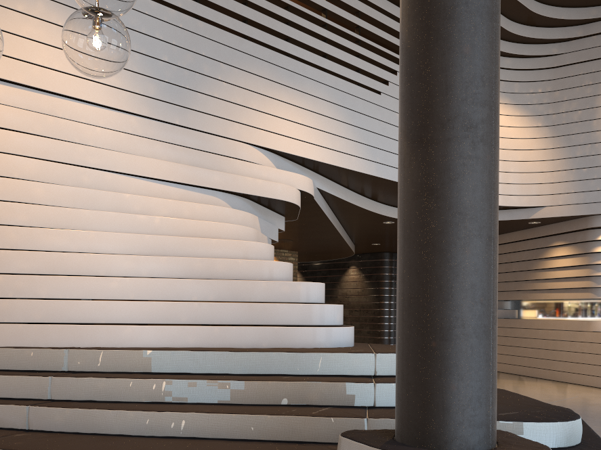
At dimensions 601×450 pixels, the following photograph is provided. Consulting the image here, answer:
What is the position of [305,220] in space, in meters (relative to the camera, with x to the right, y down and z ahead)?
(0.07, -0.06, 8.90)

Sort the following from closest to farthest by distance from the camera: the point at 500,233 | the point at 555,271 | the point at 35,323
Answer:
the point at 35,323 → the point at 555,271 → the point at 500,233

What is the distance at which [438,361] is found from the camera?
83.1 inches

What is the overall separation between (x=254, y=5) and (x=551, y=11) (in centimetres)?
520

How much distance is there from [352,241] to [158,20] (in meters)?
8.29

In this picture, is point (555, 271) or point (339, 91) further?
point (555, 271)

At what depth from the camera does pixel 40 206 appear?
14.8 feet

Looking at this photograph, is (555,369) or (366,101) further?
(555,369)

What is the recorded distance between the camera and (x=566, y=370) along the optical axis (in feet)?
33.6

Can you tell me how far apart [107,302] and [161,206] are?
1116mm

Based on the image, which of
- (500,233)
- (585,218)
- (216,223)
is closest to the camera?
(216,223)

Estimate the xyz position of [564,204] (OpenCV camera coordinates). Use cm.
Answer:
(407, -31, 948)

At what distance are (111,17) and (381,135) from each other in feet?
21.1

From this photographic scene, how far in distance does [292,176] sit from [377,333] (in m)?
9.34

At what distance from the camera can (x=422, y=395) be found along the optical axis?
212 centimetres

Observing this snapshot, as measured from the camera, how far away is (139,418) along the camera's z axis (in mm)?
3656

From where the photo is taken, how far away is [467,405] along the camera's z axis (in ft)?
6.82

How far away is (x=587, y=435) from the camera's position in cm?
401

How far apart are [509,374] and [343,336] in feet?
26.2

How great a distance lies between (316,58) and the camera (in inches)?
276

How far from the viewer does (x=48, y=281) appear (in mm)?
4344

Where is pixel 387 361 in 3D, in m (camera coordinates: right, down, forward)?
(0.62, 0.96, 4.18)

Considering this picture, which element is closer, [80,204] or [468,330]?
[468,330]
